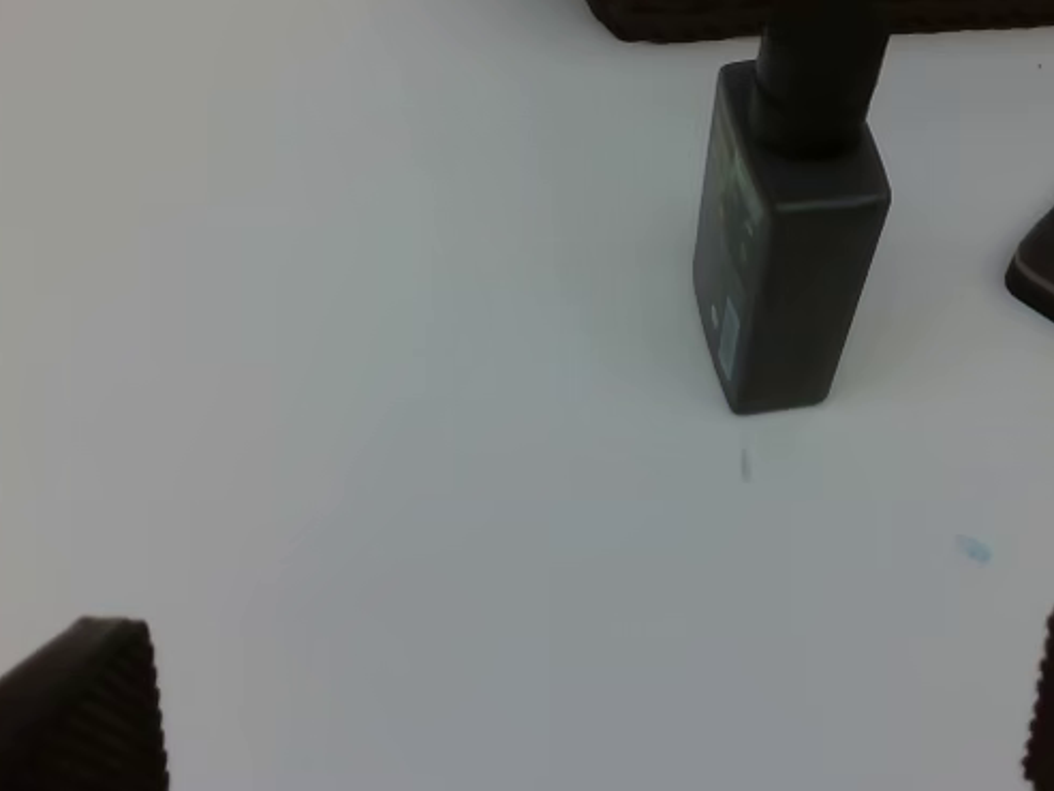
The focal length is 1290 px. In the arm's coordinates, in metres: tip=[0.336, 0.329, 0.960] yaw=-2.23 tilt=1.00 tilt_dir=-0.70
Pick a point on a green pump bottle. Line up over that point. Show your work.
Green pump bottle: pixel (787, 242)
Going straight down, the gripper lands: below the image
Error right in the image ≈ 0.067 m
Error up in the image ≈ 0.170 m
Image right, in the arm's axes = (cos(yaw), sin(yaw)) = (cos(-2.23), sin(-2.23)) = (-0.612, -0.790)
Image up, in the arm's axes = (-sin(yaw), cos(yaw)) = (0.790, -0.612)
Move = error right · image right + error up · image up = 0.067 · (-0.612, -0.790) + 0.170 · (0.790, -0.612) = (0.093, -0.157) m
New position = tip + move = (0.336, 0.329) + (0.093, -0.157) = (0.429, 0.172) m
Length of the move = √(0.093² + (-0.157)²) = 0.182 m
Lined up before the move (within 0.02 m)? 0.182 ≥ 0.02, so no
